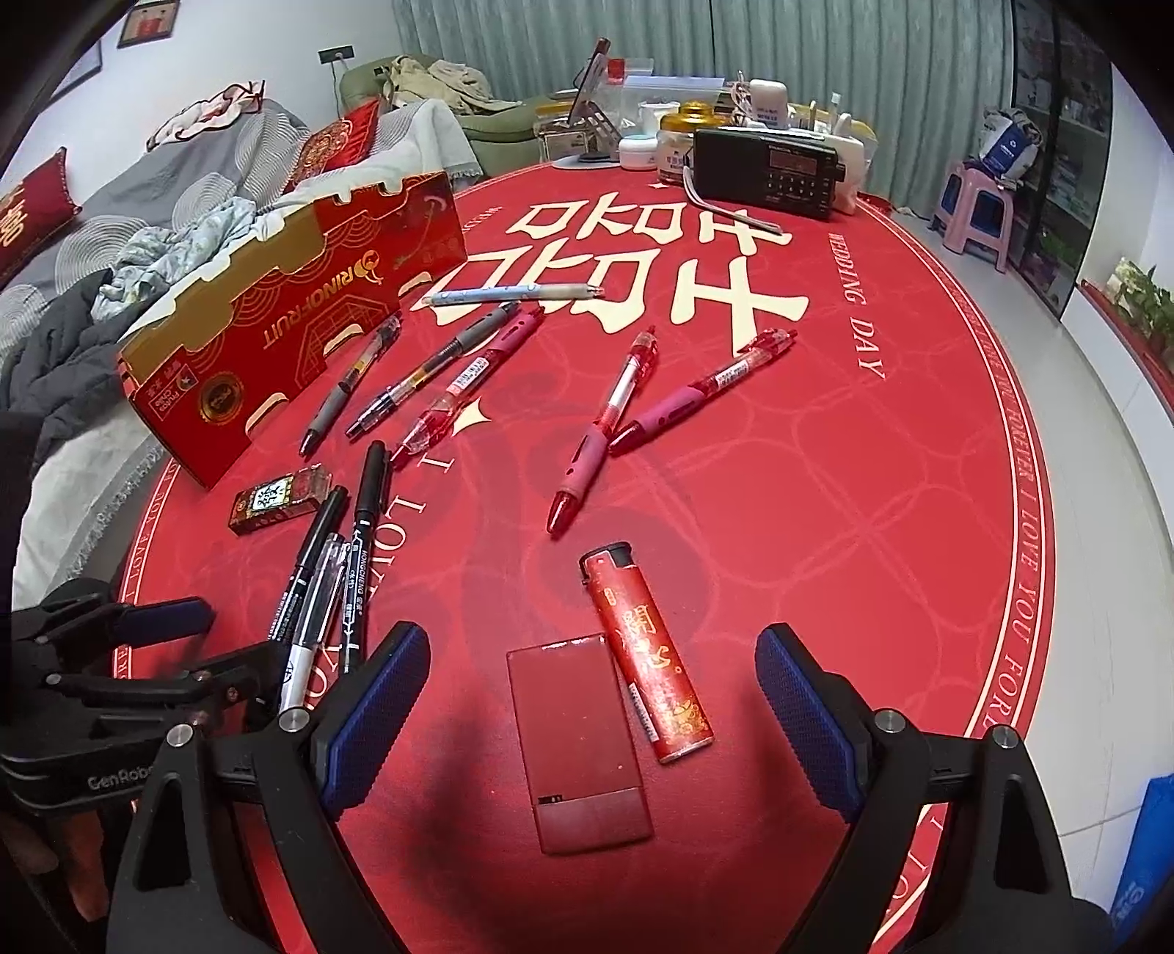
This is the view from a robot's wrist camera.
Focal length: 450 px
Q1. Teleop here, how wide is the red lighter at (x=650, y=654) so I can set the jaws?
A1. 1.9 cm

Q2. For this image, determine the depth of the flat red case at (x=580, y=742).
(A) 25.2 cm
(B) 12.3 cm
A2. (B)

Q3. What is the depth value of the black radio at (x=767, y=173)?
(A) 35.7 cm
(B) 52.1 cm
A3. (A)

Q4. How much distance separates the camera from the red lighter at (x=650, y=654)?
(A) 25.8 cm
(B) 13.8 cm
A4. (B)

